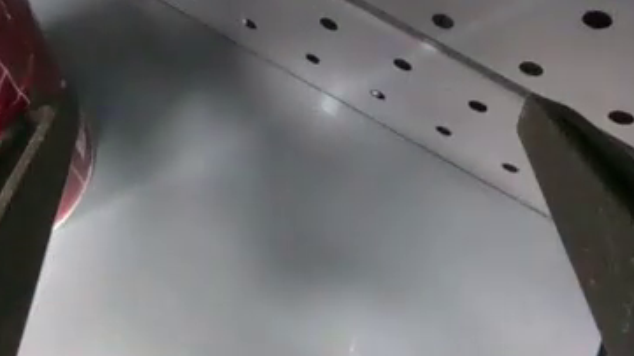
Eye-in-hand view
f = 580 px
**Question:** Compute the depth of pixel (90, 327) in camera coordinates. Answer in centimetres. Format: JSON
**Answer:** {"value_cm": 19.0}

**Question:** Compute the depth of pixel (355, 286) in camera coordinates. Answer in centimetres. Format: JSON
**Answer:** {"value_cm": 21.3}

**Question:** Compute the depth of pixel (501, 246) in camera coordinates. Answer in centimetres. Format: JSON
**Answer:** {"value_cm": 22.7}

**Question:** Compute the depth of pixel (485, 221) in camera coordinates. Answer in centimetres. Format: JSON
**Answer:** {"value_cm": 22.7}

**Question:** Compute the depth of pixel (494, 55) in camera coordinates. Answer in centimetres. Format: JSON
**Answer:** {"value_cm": 15.9}

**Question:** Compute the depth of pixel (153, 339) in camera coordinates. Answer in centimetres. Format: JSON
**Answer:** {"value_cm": 19.4}

